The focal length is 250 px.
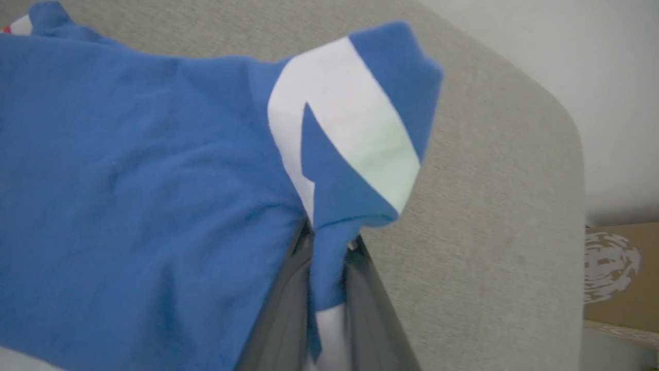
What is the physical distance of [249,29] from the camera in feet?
0.674

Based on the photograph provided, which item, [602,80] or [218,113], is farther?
[602,80]

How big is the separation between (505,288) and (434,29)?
0.272 metres

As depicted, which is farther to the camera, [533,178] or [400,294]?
[533,178]

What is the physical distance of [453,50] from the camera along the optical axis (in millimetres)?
269

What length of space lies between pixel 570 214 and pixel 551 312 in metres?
0.097

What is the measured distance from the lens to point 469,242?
199mm

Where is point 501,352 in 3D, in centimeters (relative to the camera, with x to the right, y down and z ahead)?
(13.1, 11.2, 18.9)

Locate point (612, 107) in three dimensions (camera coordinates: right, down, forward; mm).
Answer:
(482, -166, 406)

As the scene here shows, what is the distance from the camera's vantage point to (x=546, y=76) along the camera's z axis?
1.336 ft

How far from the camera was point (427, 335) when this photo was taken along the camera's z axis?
0.578ft

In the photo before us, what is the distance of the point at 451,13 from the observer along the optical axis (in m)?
0.379

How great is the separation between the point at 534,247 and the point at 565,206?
65mm

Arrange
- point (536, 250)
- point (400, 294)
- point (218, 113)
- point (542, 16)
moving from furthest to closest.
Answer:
point (542, 16) > point (536, 250) > point (400, 294) > point (218, 113)

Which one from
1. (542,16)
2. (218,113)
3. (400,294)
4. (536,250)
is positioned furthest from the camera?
(542,16)

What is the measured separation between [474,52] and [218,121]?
292 mm

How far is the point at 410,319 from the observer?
17.5cm

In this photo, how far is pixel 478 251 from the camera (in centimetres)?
19.9

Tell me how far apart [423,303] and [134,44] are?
0.275 m

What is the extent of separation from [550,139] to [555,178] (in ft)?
0.149

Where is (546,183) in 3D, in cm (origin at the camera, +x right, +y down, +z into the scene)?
(20.7, -2.1, 23.8)

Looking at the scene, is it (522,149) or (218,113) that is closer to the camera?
(218,113)

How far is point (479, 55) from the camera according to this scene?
27.8cm
